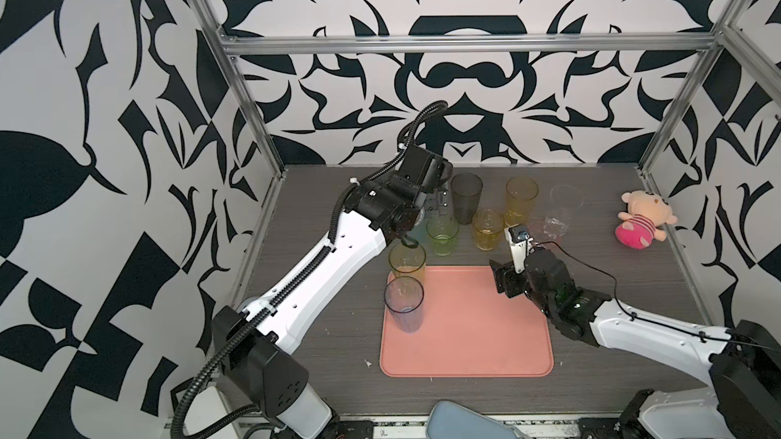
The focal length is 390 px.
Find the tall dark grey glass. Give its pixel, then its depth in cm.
(468, 186), 101.5 cm
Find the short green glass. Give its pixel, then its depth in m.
(442, 234), 1.061 m
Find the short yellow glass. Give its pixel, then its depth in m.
(486, 224), 1.046 m
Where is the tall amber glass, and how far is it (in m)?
(521, 190), 1.002 m
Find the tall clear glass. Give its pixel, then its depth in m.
(564, 200), 0.981 m
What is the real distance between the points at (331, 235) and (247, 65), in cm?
77.3
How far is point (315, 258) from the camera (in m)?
0.466
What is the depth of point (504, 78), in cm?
106.2
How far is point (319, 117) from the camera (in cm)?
114.3
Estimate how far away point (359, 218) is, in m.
0.511
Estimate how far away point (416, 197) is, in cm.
58.8
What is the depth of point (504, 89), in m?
1.079
